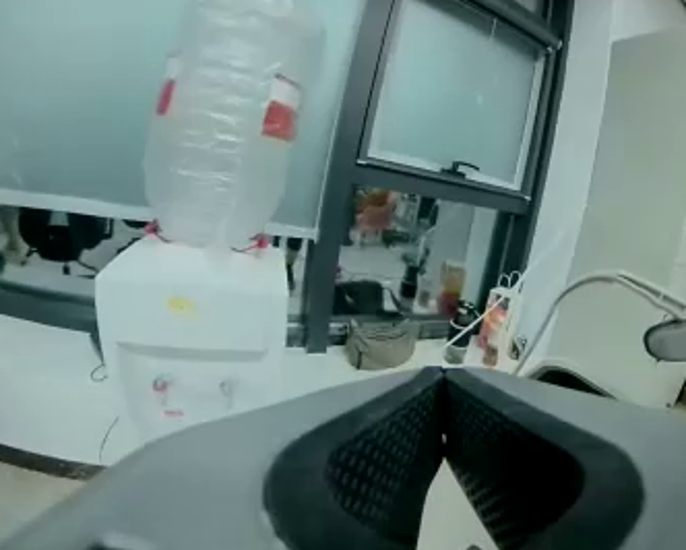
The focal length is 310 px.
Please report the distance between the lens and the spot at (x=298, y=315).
1.303 m
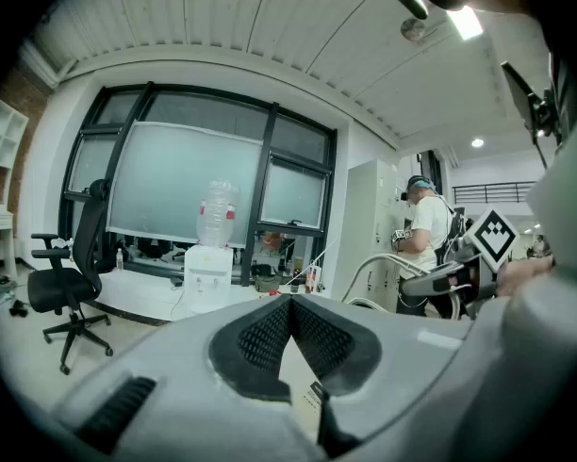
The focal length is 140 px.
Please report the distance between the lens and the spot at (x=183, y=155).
1.195 m
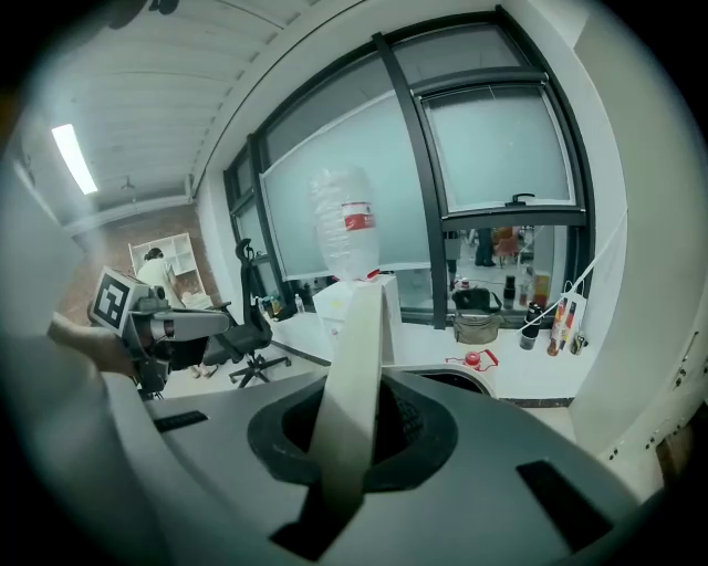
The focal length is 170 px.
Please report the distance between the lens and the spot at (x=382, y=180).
1.008 m
